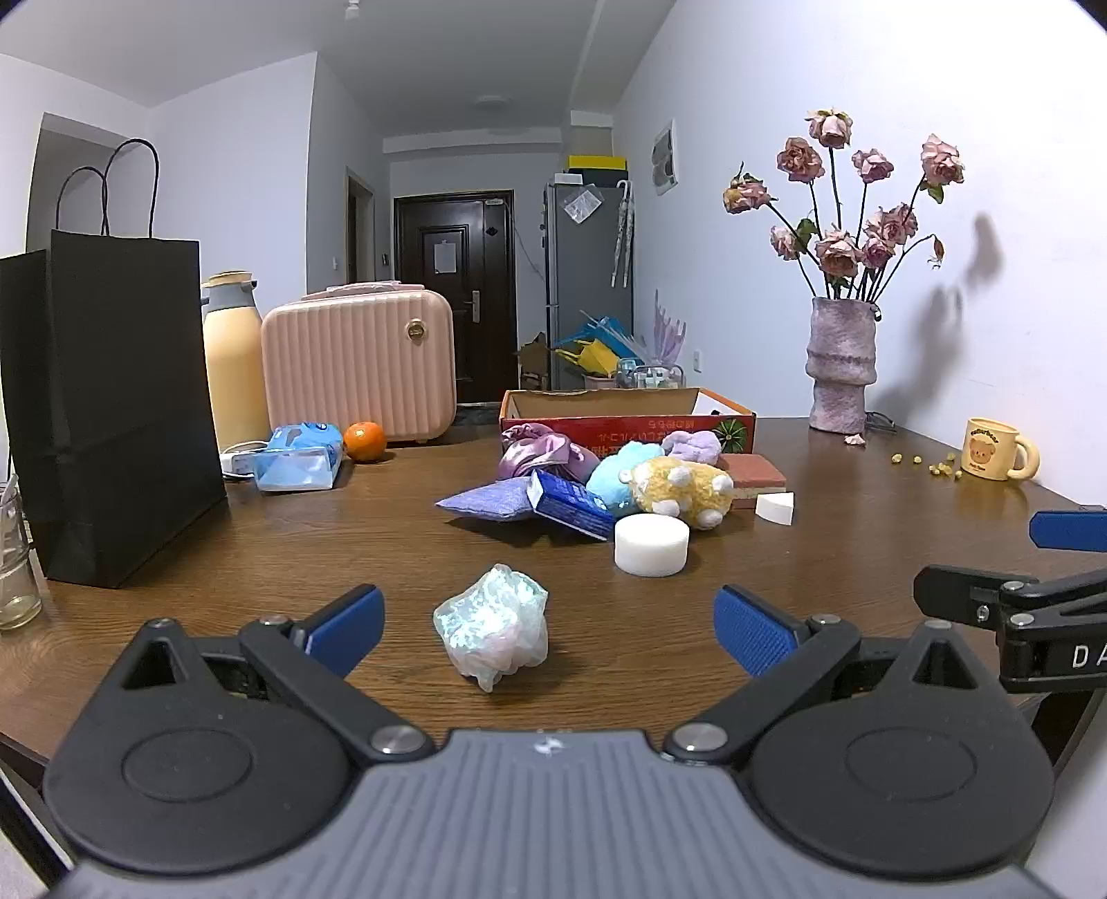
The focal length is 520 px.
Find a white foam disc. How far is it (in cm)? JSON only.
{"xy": [652, 545], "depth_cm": 38.7}
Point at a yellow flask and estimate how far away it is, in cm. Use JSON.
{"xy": [232, 359], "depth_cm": 71.7}
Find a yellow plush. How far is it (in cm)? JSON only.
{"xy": [681, 489], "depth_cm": 43.7}
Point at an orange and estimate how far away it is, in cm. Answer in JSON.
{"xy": [364, 440], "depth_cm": 69.4}
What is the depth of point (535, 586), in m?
0.281
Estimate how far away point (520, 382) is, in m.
5.052
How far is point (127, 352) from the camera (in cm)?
36.9
